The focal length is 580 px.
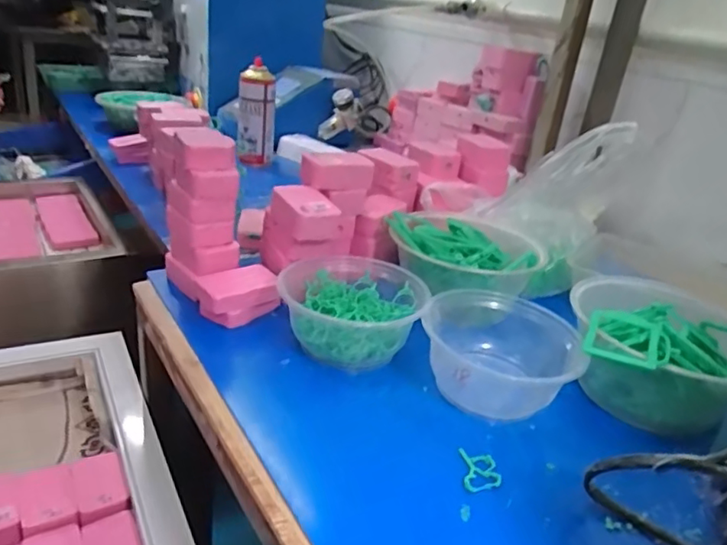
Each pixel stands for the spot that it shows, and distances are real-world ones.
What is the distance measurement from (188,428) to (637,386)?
574 millimetres

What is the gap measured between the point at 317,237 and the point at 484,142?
12.87 inches

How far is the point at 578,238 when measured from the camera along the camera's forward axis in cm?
63.7

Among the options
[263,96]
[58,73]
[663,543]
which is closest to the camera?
[663,543]

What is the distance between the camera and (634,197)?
2.732 feet

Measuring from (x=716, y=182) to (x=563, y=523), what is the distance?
0.612 metres

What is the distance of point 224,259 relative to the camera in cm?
56.6

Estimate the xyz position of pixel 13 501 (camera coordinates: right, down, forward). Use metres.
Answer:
(-0.321, 0.210, 0.529)

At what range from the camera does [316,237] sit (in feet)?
1.813

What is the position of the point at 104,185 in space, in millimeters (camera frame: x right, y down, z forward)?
(-512, -172, 1139)

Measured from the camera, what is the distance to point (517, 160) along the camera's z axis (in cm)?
99.1

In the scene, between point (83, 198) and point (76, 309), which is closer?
point (76, 309)

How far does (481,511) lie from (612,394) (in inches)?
7.31

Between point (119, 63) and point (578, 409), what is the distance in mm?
1187

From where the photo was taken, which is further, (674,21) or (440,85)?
(440,85)

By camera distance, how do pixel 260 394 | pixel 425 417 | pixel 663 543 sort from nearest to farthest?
pixel 663 543 → pixel 425 417 → pixel 260 394

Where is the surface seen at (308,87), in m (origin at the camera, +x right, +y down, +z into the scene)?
(-0.111, -0.374, 1.163)

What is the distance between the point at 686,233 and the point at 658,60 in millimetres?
248

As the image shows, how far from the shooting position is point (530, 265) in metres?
0.574

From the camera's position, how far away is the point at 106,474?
1.877 ft

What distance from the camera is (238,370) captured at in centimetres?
50.9

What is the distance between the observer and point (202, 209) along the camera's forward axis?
54.5cm

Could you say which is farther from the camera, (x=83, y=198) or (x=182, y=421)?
(x=83, y=198)
